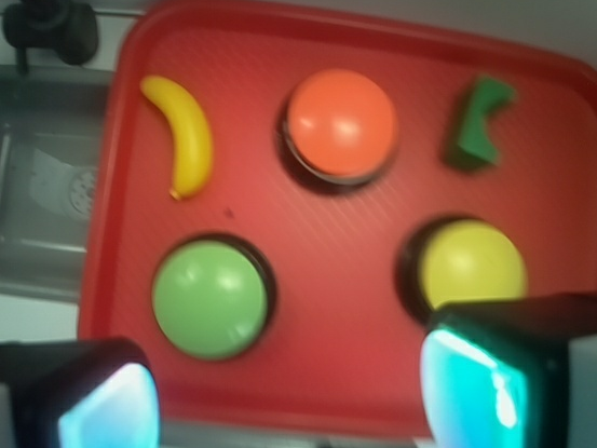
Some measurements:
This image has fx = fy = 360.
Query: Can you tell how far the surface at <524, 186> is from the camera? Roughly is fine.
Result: Approx. 0.27m
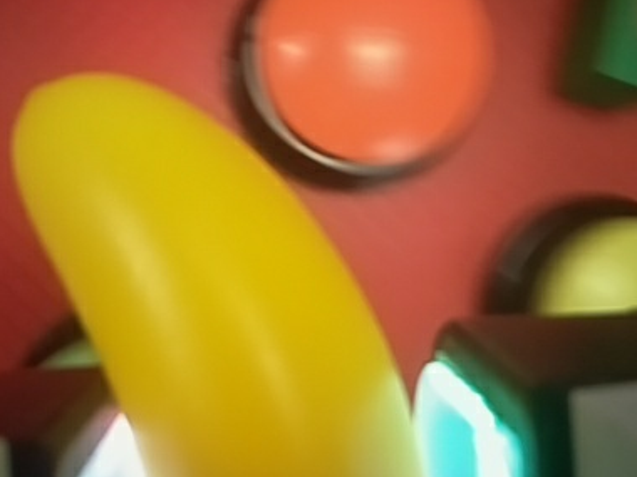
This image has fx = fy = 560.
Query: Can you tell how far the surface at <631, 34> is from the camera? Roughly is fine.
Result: Approx. 0.19m
